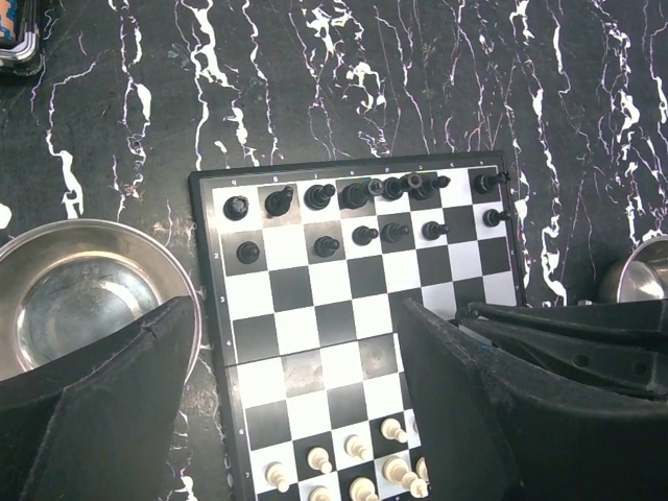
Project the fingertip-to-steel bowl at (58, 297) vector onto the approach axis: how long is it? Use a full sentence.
Measured along the approach axis, the fingertips are short of the steel bowl at (58, 297) by 8.7 centimeters.
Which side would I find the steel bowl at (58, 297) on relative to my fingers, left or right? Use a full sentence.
To line up with the steel bowl at (58, 297), the gripper must shift left.
